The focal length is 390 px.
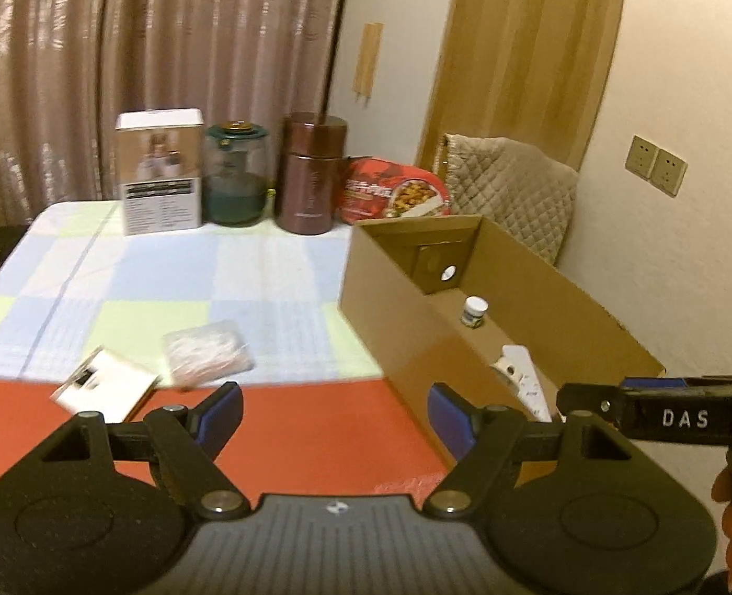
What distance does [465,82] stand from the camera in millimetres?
693

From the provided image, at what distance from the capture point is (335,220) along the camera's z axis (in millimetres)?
726

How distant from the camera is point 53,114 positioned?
1.022 meters

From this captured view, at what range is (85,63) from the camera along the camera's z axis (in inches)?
37.96

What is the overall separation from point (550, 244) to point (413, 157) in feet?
1.413

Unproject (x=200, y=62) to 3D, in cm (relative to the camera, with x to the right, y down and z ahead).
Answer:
(-59.2, -86.8, 115.0)

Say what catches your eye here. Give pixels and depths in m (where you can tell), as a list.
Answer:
- clear plastic packet (205, 352)
- white card (103, 389): 0.327 m
- brown canister (313, 170): 0.600 m
- red board (306, 427): 0.361 m
- red food pack (393, 189): 0.678 m
- open cardboard box (389, 296): 0.396 m

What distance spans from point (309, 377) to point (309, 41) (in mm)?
1361

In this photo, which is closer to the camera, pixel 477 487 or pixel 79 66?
pixel 477 487

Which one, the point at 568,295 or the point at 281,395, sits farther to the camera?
the point at 568,295

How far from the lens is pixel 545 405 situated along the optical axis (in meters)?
0.418

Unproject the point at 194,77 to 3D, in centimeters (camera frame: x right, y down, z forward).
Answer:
(-62.4, -82.4, 118.5)

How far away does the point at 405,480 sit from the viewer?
0.334 m

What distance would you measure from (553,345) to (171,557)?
1.650 feet

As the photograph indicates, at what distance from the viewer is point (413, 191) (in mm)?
676

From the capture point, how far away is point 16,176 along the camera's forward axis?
1.088m

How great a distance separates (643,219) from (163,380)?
1.007 m

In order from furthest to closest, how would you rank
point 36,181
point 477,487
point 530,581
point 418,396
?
1. point 36,181
2. point 418,396
3. point 477,487
4. point 530,581
